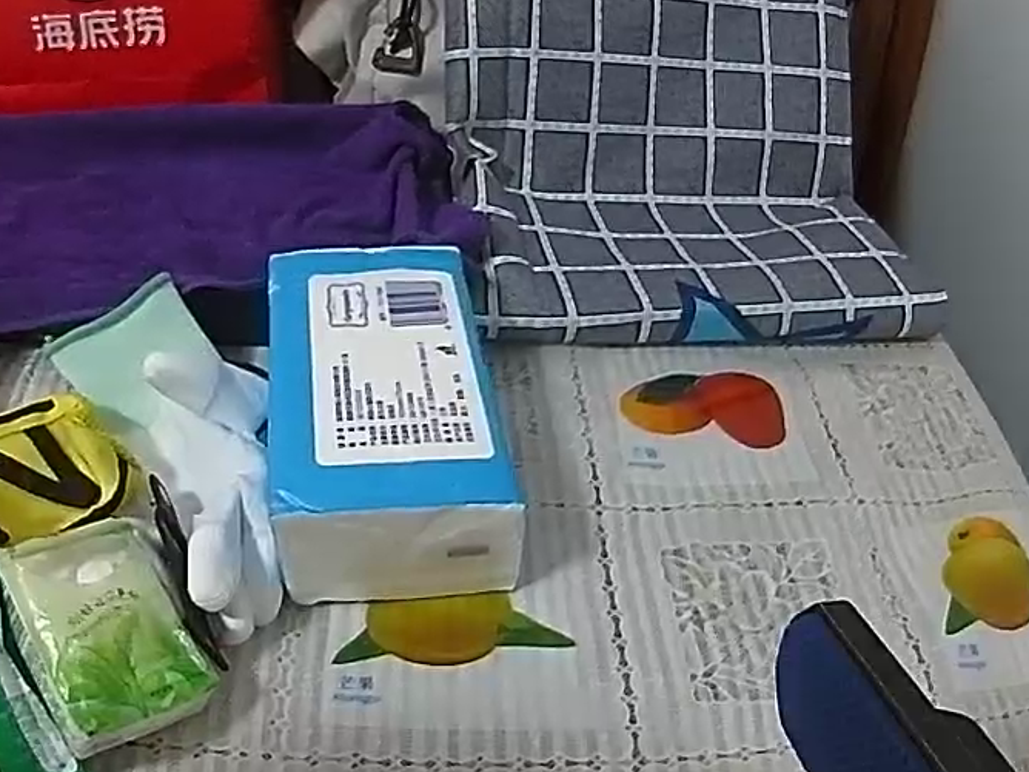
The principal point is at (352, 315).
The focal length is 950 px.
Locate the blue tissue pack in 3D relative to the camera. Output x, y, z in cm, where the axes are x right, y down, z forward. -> (0.6, 5.5, 32.5)
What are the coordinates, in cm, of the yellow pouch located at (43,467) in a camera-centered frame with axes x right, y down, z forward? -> (-13.7, 5.6, 37.1)
